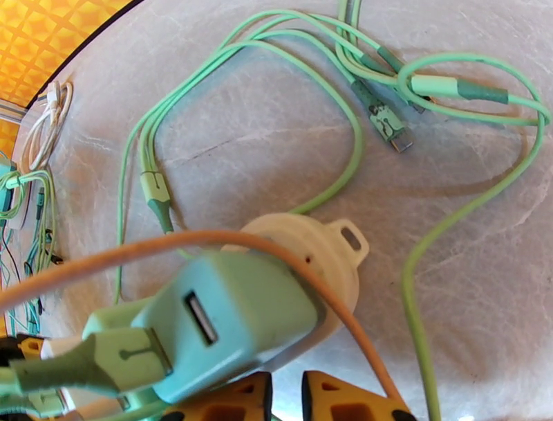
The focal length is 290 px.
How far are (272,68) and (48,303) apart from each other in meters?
0.321

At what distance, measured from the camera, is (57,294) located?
21.7 centimetres

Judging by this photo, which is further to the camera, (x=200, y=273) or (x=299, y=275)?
(x=299, y=275)

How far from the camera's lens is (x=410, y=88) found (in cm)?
9.8

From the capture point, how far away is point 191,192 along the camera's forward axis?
0.508 ft

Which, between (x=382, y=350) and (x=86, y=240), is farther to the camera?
(x=86, y=240)

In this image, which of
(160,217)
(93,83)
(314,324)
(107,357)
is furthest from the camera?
(93,83)

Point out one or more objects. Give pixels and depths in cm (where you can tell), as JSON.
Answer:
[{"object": "orange cable", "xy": [139, 253]}, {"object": "green plug", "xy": [235, 311], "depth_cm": 6.3}]

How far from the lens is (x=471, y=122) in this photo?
0.105m

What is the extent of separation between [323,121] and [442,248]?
78 mm

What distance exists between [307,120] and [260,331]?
0.104m

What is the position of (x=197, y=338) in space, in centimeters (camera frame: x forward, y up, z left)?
(6.4, -2.7, 2.1)

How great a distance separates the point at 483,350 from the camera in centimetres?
9.4

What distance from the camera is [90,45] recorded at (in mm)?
264

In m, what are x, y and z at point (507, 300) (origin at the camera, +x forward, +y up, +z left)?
(0.093, -0.031, -0.094)

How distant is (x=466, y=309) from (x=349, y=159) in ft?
0.274

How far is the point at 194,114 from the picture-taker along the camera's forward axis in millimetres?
161

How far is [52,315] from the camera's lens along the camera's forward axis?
223 mm
